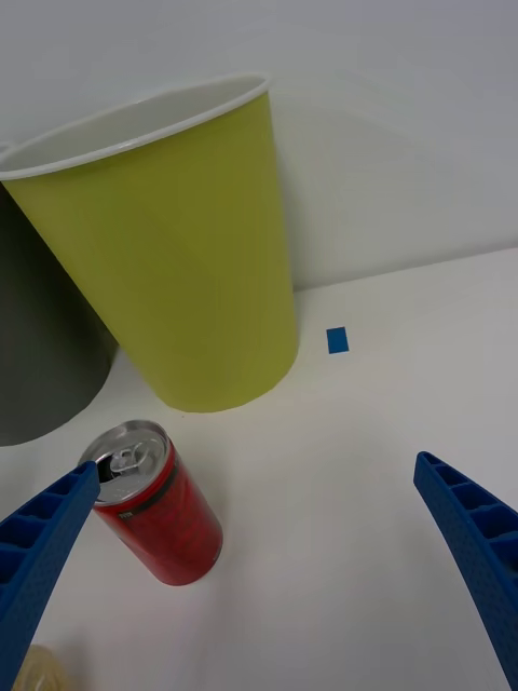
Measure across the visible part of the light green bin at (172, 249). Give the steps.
True size ≈ 28.5 cm
Edges: (128, 106), (200, 412)
Size in pixels = √((200 − 128)² + (412 − 106)²) = 314 px
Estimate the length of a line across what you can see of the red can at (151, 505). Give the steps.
True size ≈ 4.9 cm
Edges: (112, 529), (194, 481)
Size in pixels = √((194 − 112)² + (529 − 481)²) = 95 px
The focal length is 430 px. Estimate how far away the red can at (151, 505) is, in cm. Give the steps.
Depth = focal length × true size / size in pixels = 430 × 4.9 / 95 = 22.2 cm
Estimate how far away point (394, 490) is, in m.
0.28
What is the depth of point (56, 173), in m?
0.23
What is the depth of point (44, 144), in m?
0.34
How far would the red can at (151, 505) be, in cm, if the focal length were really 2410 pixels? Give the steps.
Depth = focal length × true size / size in pixels = 2410 × 4.9 / 95 = 124.3 cm
